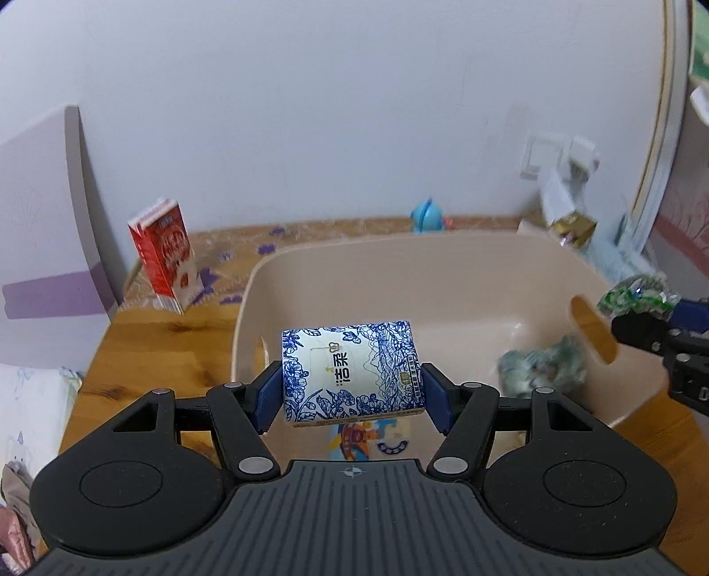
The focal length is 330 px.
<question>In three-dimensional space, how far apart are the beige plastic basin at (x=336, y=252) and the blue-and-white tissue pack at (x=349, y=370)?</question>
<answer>About 15 cm.</answer>
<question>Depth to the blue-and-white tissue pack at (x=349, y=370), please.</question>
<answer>Looks like 14 cm.</answer>
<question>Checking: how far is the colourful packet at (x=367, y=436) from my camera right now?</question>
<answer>It's 25 cm away.</answer>
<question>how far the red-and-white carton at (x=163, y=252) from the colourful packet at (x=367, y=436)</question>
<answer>That's roughly 29 cm.</answer>
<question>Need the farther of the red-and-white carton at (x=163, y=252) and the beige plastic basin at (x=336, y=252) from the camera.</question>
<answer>It would be the red-and-white carton.</answer>
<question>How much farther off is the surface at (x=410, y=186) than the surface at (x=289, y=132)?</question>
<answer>It's 8 cm deeper.</answer>
